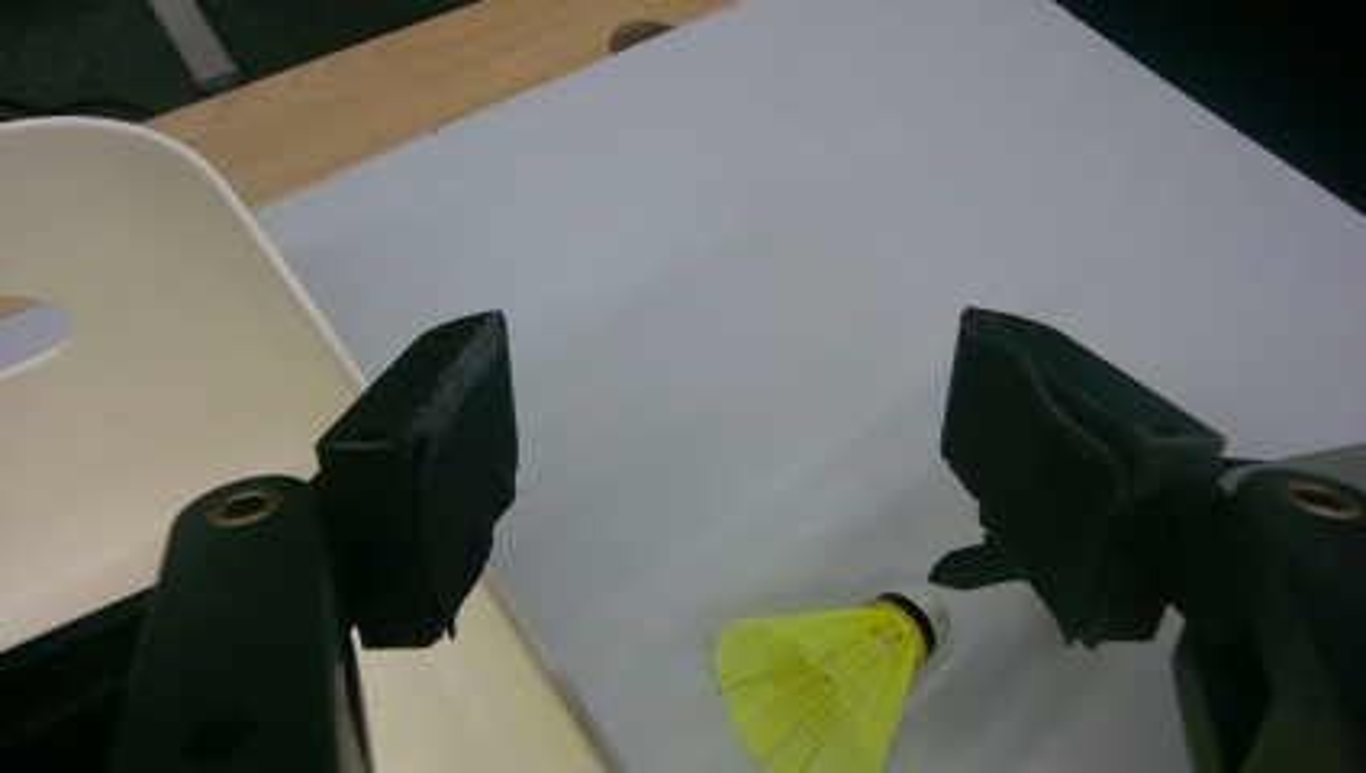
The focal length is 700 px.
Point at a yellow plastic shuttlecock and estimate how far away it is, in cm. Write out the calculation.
Location: (794, 706)
Opposite edges: (730, 709), (914, 675)
Size in the image = √((914 − 730)² + (709 − 675)²) = 187 px
Actual size ≈ 6.4 cm
Distance = focal length × actual size ÷ size in the image = 700 × 6.4 ÷ 187 = 24.0 cm
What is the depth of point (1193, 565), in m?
0.071
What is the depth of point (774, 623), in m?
0.228
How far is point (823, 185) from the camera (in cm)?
36.8
